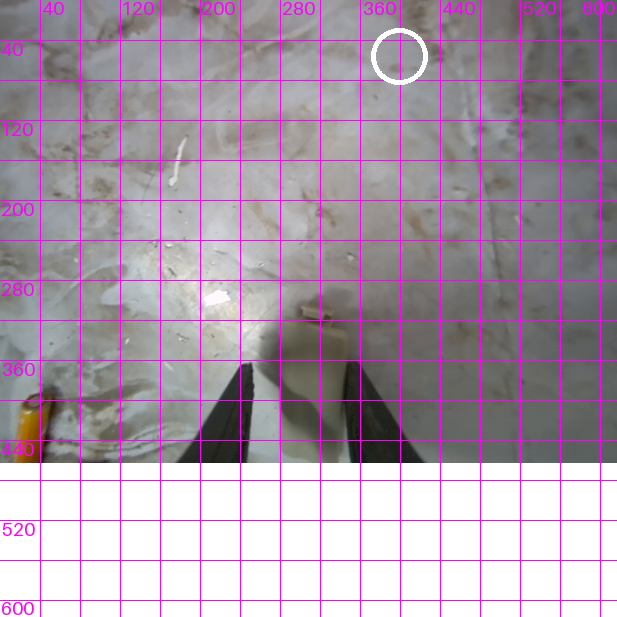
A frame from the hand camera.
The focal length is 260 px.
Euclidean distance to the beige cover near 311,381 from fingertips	0.006 meters
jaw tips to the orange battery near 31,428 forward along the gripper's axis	0.007 meters
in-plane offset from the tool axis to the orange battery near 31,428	Left by 0.122 meters, down by 0.042 meters
